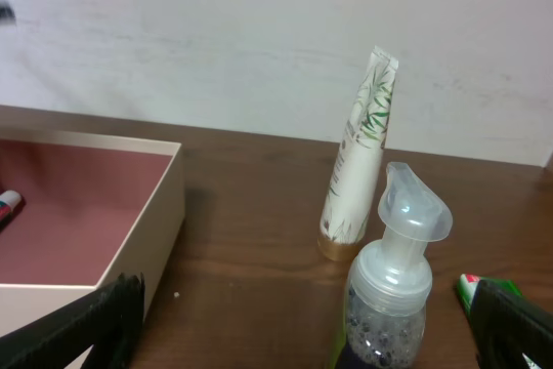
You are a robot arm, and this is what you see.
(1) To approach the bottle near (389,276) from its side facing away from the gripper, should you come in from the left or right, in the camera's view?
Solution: right
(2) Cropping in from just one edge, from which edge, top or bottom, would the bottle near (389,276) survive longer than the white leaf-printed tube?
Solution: top
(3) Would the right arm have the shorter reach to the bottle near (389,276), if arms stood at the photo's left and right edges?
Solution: yes
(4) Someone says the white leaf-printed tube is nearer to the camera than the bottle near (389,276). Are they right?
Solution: no
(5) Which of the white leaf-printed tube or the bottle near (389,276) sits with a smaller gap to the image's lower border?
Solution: the bottle
